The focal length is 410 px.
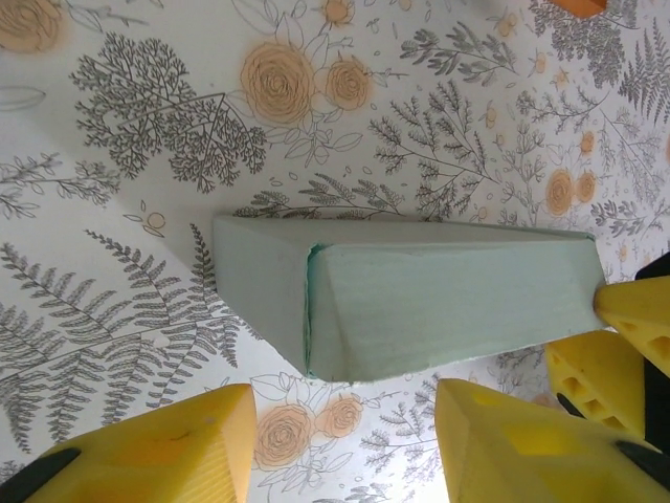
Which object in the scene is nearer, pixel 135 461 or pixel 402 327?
pixel 135 461

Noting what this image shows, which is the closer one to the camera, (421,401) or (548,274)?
(548,274)

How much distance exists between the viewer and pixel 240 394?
0.275 ft

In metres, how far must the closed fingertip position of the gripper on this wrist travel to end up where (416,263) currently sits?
0.05

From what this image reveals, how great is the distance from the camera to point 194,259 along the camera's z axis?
0.648 ft

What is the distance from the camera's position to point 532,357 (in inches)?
14.11

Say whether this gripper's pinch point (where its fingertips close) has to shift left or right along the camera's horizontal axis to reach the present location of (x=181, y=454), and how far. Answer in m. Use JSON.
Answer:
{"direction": "left", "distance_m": 0.027}

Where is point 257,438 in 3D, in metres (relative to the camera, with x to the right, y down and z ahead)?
(-0.046, 0.105, 0.229)

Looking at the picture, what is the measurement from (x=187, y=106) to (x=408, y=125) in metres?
0.13

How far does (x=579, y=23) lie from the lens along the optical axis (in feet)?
1.08

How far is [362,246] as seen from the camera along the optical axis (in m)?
0.12

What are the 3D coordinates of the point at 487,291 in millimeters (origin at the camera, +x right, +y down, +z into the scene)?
(52, 14, 142)

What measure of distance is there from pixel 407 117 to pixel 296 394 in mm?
180

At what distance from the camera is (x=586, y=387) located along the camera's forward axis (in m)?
0.20

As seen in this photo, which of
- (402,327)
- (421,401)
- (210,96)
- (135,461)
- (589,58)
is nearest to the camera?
(135,461)

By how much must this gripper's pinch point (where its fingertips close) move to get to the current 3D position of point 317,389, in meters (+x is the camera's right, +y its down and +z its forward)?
(-0.014, 0.048, 0.151)

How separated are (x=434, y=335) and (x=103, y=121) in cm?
15.9

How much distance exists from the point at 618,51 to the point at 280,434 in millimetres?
423

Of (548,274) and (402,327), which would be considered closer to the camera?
(402,327)

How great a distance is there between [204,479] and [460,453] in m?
0.05

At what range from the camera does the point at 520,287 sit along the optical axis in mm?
153

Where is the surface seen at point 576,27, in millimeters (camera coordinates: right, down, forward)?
(192, -181, 326)

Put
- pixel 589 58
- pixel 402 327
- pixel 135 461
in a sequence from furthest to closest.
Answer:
pixel 589 58, pixel 402 327, pixel 135 461

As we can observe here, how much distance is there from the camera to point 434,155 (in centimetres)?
26.7

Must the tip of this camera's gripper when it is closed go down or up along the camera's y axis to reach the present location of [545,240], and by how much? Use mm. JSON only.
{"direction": "up", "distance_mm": 39}

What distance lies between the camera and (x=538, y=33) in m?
0.30

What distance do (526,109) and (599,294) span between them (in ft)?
0.60
